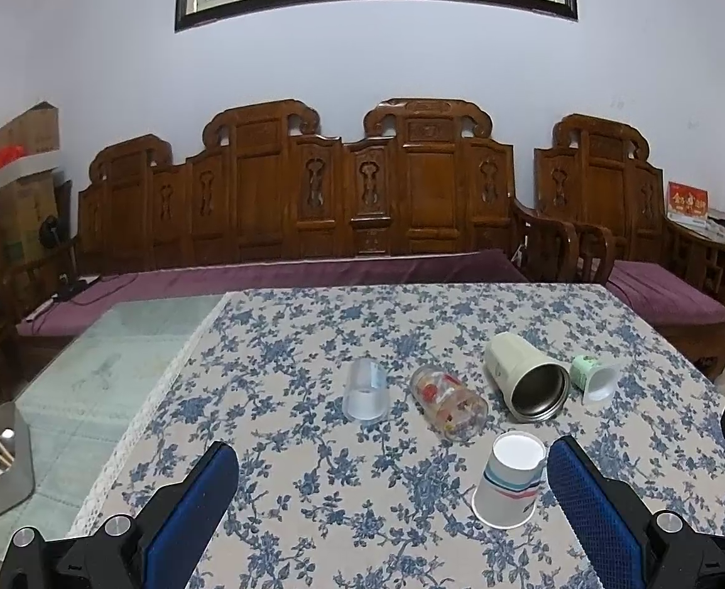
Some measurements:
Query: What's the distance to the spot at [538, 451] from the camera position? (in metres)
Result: 0.3 m
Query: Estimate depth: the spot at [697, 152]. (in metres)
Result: 1.4 m
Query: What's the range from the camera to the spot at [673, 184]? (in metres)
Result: 1.4 m
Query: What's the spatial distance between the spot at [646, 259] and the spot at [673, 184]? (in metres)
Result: 0.4 m
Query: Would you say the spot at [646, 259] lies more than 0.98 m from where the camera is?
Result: yes
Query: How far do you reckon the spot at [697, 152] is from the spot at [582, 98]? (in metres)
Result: 0.8 m
